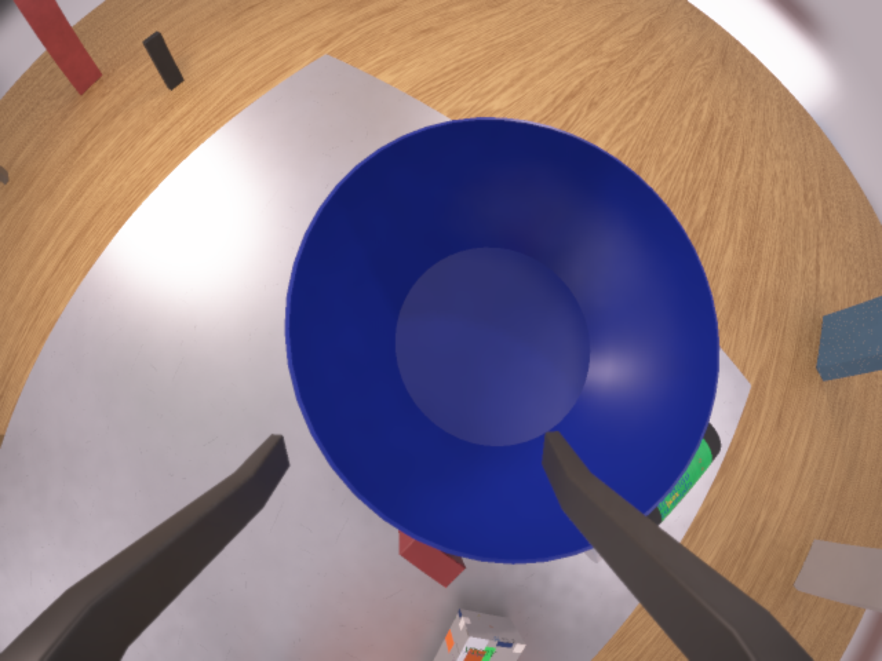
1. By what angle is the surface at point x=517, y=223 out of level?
52°
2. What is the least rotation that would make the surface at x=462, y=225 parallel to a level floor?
52°
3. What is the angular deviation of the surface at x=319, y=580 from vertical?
90°
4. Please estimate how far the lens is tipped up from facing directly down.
14°
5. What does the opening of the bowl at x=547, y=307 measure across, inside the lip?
0.255 m
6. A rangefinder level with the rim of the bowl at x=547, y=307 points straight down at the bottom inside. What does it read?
0.092 m
